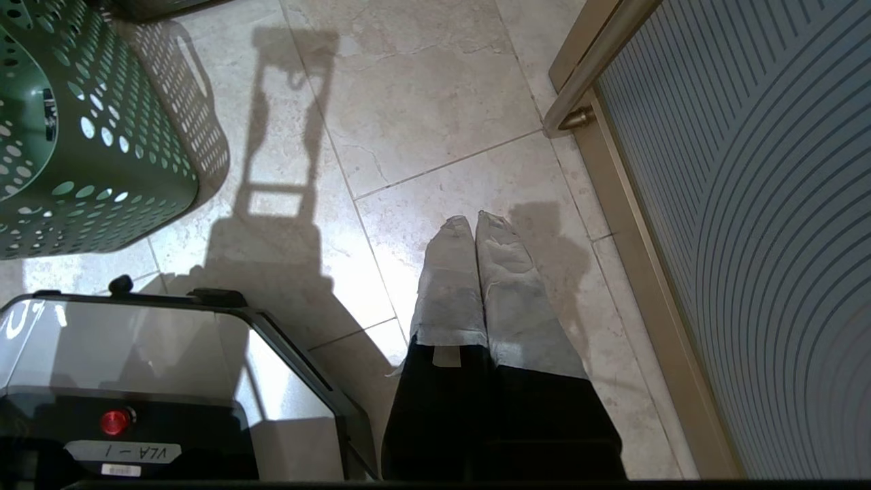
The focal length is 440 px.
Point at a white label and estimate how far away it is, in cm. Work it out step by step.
Pixel: (124, 450)
Edges: (68, 450), (179, 454)
Span in pixels = √((179 - 68)² + (454 - 450)²) = 111 px
Real span ≈ 10.9 cm
Depth = focal length · real span / span in pixels = 440 · 10.9 / 111 = 43.2 cm
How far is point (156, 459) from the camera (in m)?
0.430
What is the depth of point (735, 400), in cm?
52.9
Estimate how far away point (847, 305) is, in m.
0.329
